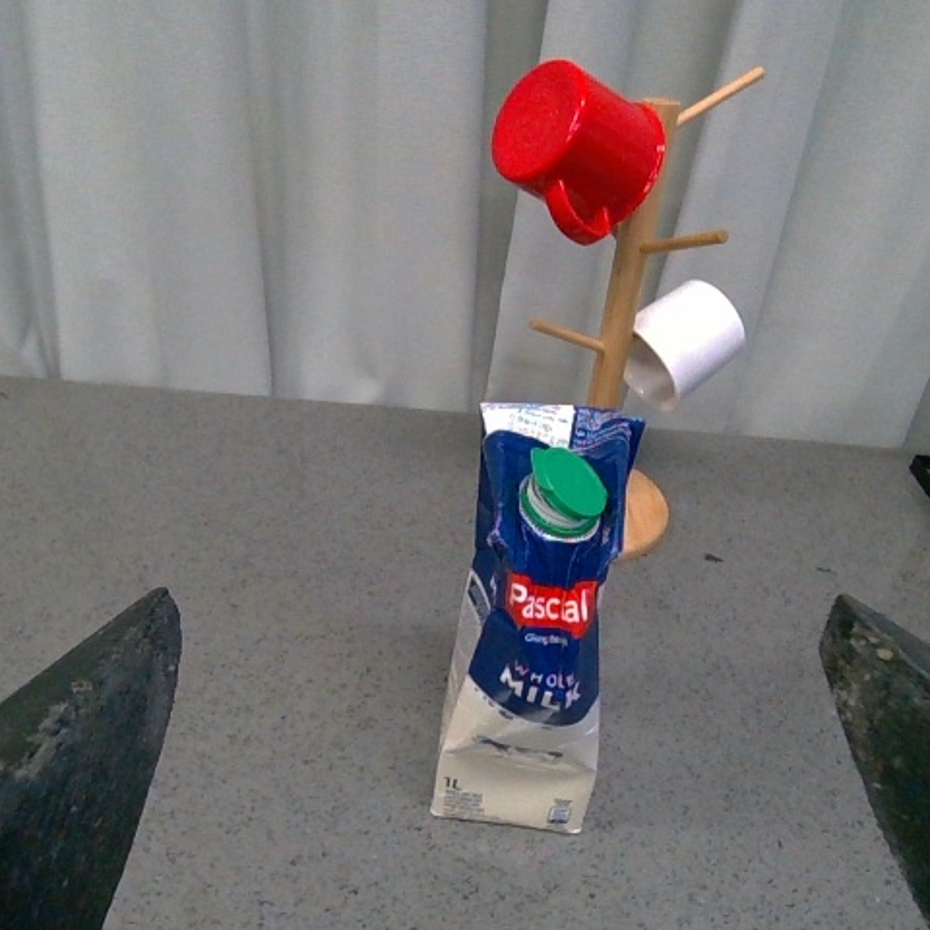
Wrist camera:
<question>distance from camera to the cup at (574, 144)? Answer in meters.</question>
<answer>Along the camera's viewing axis, the cup at (574, 144) is 0.390 meters out.</answer>
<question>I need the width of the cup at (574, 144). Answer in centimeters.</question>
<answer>The breadth of the cup at (574, 144) is about 9.1 centimeters.</answer>
